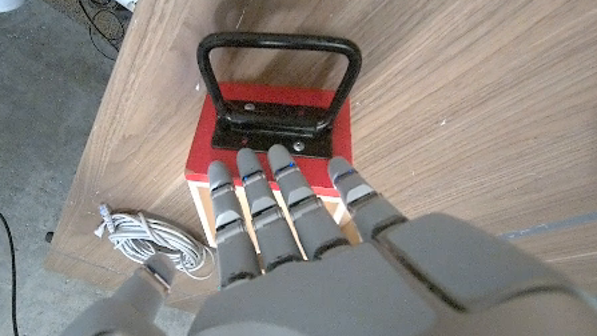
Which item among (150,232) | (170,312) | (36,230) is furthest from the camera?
(170,312)

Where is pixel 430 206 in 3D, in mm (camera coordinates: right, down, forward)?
(145, 41, 366)

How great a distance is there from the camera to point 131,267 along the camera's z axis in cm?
60.7

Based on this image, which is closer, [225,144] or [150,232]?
[225,144]

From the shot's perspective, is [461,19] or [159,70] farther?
[159,70]

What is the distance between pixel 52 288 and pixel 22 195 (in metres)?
0.264

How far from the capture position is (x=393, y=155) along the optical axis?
304mm

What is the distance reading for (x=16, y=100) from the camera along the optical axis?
0.800m

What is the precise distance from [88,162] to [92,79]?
2.873 ft

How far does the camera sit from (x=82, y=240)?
51.6 cm

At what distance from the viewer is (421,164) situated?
31.3 centimetres

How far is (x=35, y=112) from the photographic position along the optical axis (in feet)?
2.706

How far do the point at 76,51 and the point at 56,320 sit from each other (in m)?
0.845

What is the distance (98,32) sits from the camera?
41.81 inches

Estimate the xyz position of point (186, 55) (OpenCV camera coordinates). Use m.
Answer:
(-0.087, -0.080, 0.224)

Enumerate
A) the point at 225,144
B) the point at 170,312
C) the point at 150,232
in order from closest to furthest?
the point at 225,144
the point at 150,232
the point at 170,312

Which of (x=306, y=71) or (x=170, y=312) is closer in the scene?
(x=306, y=71)

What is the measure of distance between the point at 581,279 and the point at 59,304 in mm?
1094

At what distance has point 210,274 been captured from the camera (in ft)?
1.942

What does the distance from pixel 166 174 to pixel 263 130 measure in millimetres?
194

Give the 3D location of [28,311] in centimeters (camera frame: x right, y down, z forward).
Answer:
(-70.6, 34.4, 64.7)

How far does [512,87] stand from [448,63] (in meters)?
0.052

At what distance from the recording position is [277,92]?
0.240m
